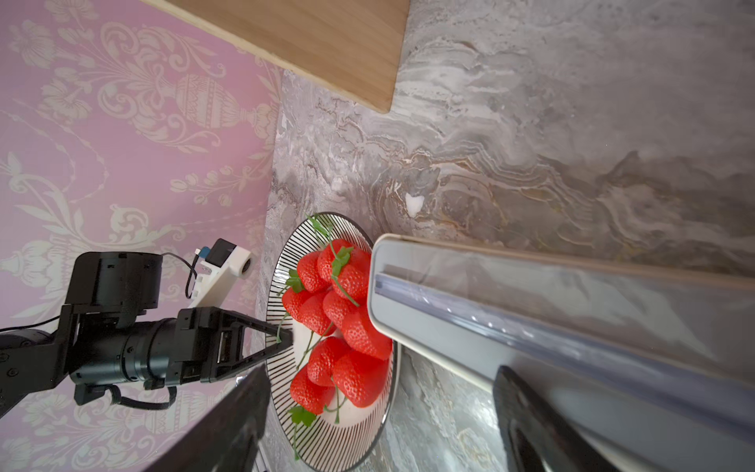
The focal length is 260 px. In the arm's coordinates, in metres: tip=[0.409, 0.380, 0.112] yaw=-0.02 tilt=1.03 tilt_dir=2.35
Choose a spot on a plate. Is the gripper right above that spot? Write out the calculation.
Plate: at (334, 446)
Going straight down, the gripper lands at: (438, 364)
Error right in the image ≈ -0.130 m
Error up in the image ≈ -0.092 m
Image right, in the arm's axes = (cos(yaw), sin(yaw)) = (cos(-0.02), sin(-0.02)) = (1.000, -0.020)
Image up, in the arm's axes = (-sin(yaw), cos(yaw)) = (0.020, 1.000)
Move = error right * image right + error up * image up = -0.130 * (1.000, -0.020) + (-0.092) * (0.020, 1.000) = (-0.132, -0.089) m
New position = tip + move = (0.409, 0.380) + (-0.132, -0.089) = (0.277, 0.291) m
Distance to move = sqrt((-0.132)^2 + (-0.089)^2) = 0.159 m
Lined up (within 0.02 m)? 0.159 >= 0.02, so no
